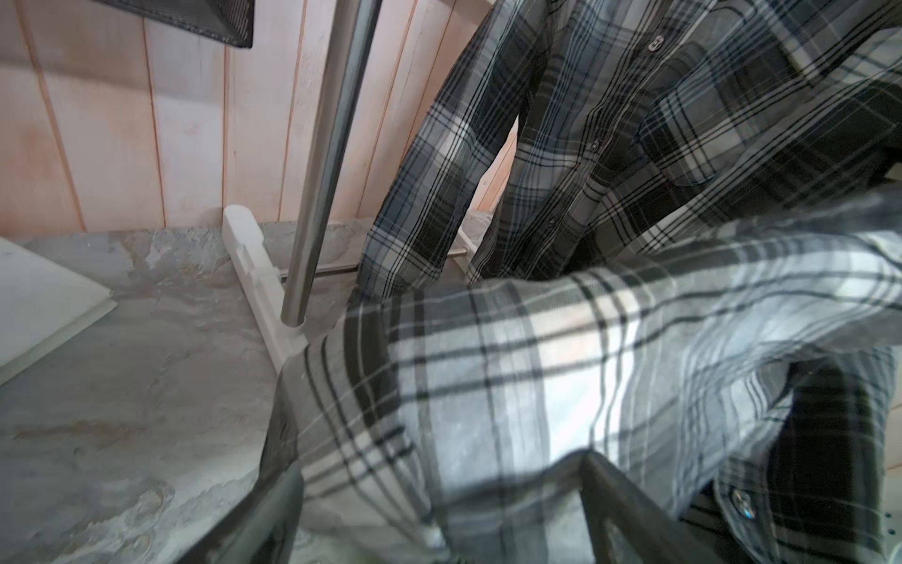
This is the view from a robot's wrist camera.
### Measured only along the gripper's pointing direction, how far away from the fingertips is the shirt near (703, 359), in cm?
2.1 cm

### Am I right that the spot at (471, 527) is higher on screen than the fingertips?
no

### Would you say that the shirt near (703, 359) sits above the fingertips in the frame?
yes

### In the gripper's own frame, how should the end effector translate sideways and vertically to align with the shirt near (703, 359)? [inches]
right 3.4 in; up 0.8 in

